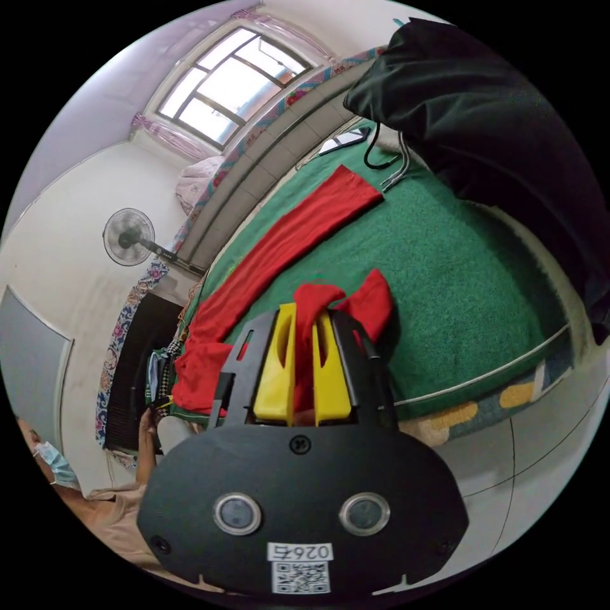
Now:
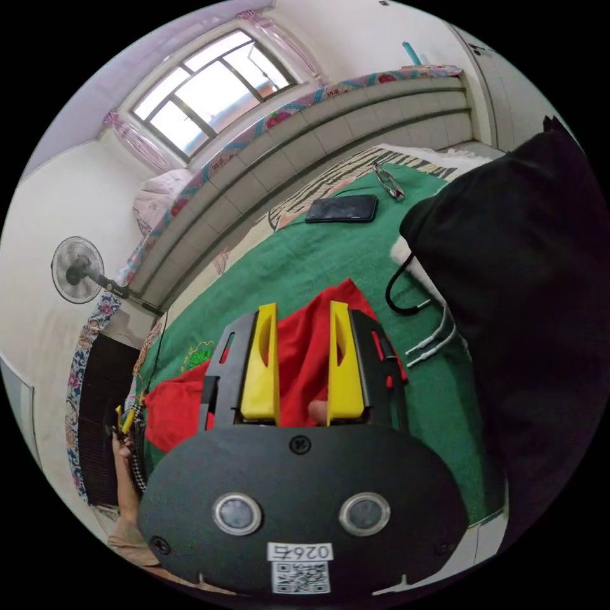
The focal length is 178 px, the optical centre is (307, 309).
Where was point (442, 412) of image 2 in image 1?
[415, 207]
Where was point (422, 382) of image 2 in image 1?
[394, 196]
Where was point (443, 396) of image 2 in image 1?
[413, 198]
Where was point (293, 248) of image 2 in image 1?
[309, 172]
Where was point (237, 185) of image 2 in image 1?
[269, 155]
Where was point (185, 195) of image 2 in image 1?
[225, 168]
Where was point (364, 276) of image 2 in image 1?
[354, 164]
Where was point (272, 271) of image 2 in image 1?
[294, 190]
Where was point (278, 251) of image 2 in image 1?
[299, 177]
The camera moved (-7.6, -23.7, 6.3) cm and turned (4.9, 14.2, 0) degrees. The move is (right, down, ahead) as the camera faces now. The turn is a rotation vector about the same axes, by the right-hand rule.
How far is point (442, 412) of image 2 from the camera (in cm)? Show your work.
In image 1: (415, 207)
Lens distortion: too large to triangulate
Estimated depth ≈ 15.8 cm
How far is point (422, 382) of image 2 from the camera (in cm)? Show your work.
In image 1: (394, 196)
Lens distortion: too large to triangulate
Estimated depth ≈ 18.6 cm
